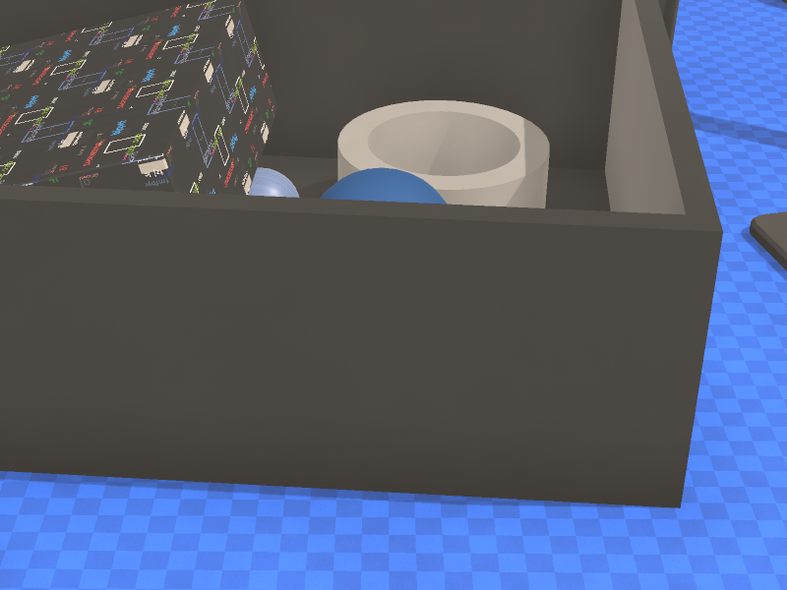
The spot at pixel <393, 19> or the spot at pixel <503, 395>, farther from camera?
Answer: spot at pixel <393, 19>
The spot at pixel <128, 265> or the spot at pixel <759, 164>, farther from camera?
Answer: spot at pixel <759, 164>
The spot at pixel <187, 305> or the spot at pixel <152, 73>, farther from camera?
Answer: spot at pixel <152, 73>
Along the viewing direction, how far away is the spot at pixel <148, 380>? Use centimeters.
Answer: 52.4
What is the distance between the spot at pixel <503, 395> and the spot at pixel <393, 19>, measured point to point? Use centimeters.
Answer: 29.7
